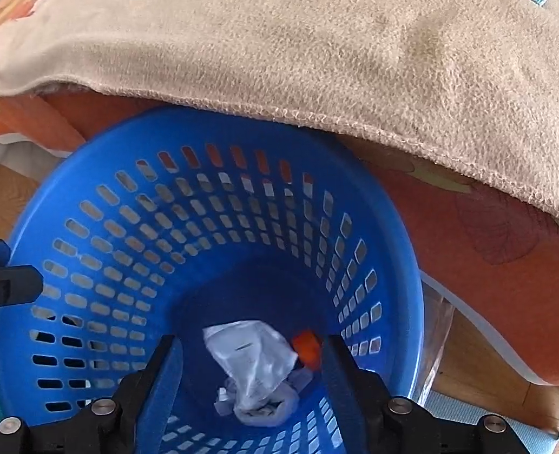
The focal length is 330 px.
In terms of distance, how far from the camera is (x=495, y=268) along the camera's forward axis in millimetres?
165

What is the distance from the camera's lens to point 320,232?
0.784 ft

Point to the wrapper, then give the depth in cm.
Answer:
(252,361), 28.4 cm

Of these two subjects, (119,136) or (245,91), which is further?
(119,136)

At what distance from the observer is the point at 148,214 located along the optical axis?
0.26 m

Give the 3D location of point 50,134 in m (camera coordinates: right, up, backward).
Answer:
(-0.254, 0.111, -0.301)

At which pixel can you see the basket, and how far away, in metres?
(96, 233), 0.229 metres

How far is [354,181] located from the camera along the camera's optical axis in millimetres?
151

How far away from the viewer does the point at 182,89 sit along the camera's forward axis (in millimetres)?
124

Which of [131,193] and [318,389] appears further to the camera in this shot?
[318,389]

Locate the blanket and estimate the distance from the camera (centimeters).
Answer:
[367, 32], 11.6 centimeters

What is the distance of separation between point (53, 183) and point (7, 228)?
516 millimetres

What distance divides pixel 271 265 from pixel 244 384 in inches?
5.10

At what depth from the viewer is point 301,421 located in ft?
0.87

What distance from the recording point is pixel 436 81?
4.05 inches

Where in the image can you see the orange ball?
(307, 342)

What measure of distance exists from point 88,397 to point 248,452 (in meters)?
0.14

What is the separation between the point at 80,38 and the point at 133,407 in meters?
0.19

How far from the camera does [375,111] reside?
103 mm

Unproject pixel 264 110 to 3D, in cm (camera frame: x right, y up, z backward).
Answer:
(-0.5, 4.0, -11.0)

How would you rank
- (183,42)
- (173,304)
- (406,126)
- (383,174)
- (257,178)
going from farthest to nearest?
(173,304), (257,178), (383,174), (183,42), (406,126)
